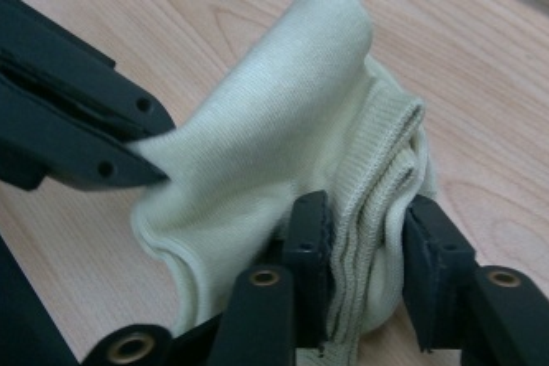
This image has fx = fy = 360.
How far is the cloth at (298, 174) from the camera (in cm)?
7.6
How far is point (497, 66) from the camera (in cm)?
13.3
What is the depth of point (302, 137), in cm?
7.9
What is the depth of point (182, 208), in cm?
6.8
